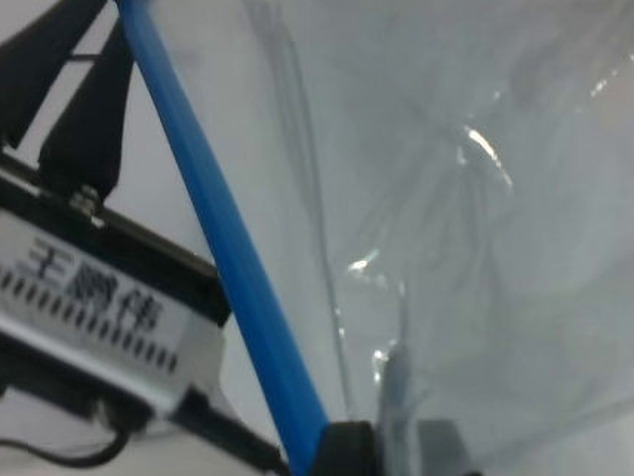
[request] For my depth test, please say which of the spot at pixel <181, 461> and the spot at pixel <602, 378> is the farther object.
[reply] spot at pixel <181, 461>
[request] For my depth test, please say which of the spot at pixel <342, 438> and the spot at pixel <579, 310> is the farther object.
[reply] spot at pixel <579, 310>
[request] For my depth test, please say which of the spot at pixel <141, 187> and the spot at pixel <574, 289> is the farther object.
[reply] spot at pixel <141, 187>
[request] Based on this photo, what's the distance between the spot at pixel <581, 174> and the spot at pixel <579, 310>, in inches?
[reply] 2.0
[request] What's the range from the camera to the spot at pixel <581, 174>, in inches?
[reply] 12.7
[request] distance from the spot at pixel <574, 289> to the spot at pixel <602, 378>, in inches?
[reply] 1.3
